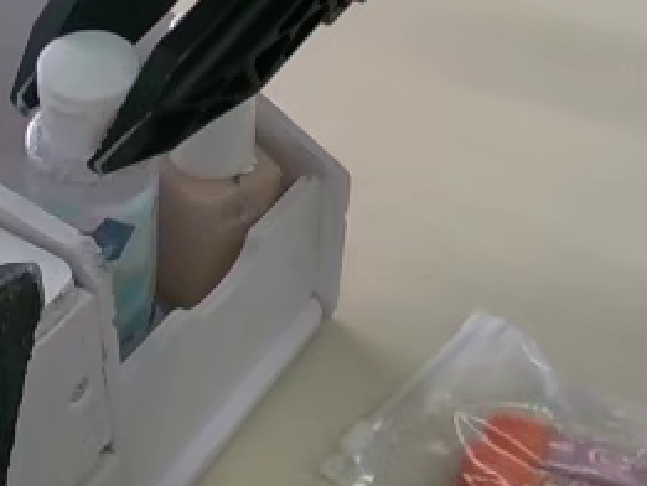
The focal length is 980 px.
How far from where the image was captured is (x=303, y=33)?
0.751 ft

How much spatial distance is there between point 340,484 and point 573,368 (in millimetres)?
91

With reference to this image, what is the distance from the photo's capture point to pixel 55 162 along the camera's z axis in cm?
21.4

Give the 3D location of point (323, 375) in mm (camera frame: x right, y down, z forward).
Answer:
(-1, 43, 325)

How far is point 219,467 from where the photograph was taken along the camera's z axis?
0.296 m

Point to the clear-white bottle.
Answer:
(92, 159)

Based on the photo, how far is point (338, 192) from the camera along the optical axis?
11.98 inches

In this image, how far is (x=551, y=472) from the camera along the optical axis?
0.976 ft

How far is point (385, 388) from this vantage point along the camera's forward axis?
323mm

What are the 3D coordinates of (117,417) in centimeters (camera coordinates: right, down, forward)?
(-4.6, 3.8, 21.6)

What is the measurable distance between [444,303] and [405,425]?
0.187 feet

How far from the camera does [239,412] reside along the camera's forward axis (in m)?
0.296

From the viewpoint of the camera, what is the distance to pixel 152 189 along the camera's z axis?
23.1 cm

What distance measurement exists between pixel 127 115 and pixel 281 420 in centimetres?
13.4
